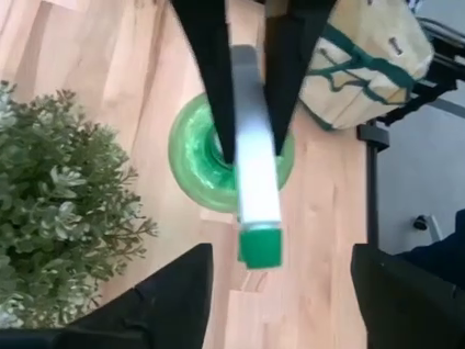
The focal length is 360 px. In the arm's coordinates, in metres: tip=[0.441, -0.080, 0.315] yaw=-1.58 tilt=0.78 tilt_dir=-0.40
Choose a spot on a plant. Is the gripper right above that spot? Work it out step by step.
Plant: at (24, 226)
Where the gripper would land: (263, 272)
Error right in the image ≈ -0.100 m
Error up in the image ≈ 0.035 m
Image right, in the arm's axes = (cos(yaw), sin(yaw)) = (cos(-1.58), sin(-1.58)) = (-0.009, -1.000)
Image up, in the arm's axes = (-sin(yaw), cos(yaw)) = (1.000, -0.009)
Move = error right × image right + error up × image up = -0.100 × (-0.009, -1.000) + 0.035 × (1.000, -0.009) = (0.036, 0.100) m
Goal = tip + move = (0.441, -0.080) + (0.036, 0.100) = (0.477, 0.020) m
Length of the move = √(0.036² + 0.100²) = 0.106 m
Lined up (within 0.02 m)? 0.106 ≥ 0.02, so no
